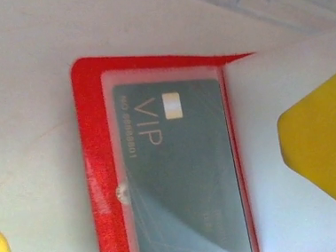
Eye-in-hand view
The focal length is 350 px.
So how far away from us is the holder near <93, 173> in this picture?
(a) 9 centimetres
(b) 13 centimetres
(b) 13 centimetres
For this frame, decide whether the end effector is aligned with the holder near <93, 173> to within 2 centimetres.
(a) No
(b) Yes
(a) No
